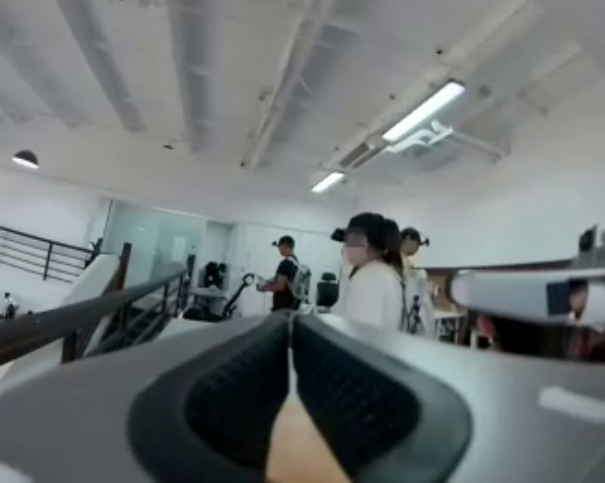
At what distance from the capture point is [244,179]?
6040mm

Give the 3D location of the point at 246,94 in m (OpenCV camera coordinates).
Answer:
(-0.814, -2.114, 3.611)

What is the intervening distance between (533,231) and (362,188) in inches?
169.58

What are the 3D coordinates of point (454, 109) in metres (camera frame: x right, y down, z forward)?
(1.699, -1.363, 2.627)

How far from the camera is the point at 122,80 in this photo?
3.378m

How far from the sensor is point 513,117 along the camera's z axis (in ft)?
9.299

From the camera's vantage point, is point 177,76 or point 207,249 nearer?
point 177,76

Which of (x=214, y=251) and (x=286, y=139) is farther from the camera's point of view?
(x=214, y=251)

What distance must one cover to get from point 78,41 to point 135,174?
3280mm

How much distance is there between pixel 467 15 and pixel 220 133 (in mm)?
4428

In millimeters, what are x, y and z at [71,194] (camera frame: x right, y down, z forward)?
(-4912, -774, 4792)

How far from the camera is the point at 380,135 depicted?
3182mm

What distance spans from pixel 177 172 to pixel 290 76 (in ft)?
12.623

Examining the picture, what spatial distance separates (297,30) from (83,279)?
13.949ft

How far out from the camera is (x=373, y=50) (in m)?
2.476

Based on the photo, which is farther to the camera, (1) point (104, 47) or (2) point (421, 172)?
(2) point (421, 172)

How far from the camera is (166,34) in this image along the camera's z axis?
2.385 m

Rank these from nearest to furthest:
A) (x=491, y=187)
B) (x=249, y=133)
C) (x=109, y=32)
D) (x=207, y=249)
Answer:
(x=109, y=32) < (x=491, y=187) < (x=249, y=133) < (x=207, y=249)

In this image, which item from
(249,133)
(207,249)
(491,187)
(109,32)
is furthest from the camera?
(207,249)

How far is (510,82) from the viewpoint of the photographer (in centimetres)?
230.4

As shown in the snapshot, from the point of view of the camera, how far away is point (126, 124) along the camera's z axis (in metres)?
4.526

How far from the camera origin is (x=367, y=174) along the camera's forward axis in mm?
5366

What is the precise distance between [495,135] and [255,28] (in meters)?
3.334
